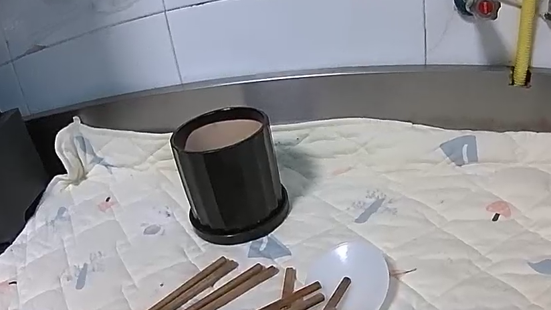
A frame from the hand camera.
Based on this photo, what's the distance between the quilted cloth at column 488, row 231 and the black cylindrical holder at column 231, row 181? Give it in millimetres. 258 millimetres
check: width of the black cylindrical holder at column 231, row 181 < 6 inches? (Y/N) Y
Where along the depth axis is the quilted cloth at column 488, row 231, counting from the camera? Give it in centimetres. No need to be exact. 39 centimetres
